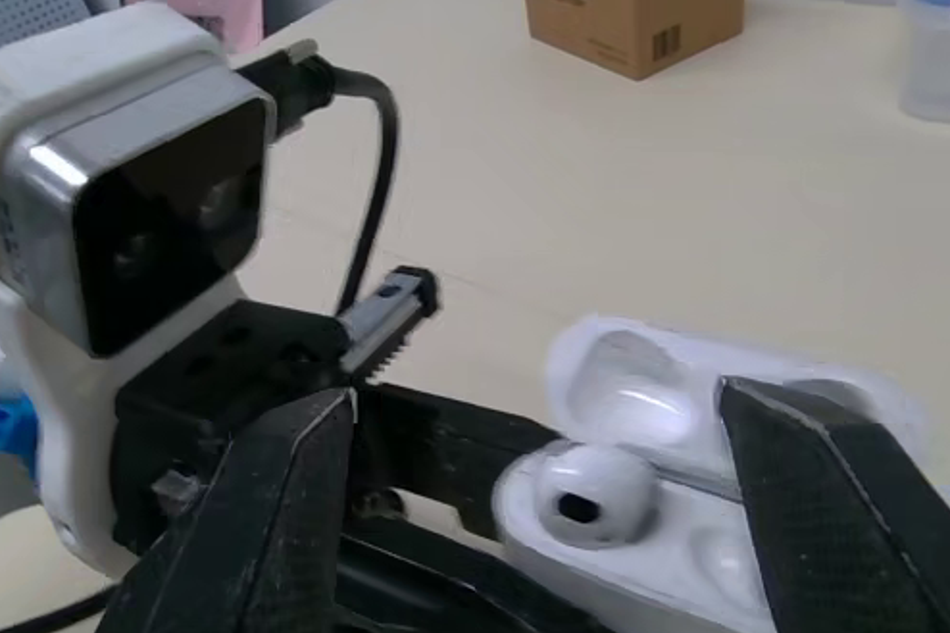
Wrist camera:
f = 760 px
the white earbud @ x=597, y=493 est. width = 0.016 meters
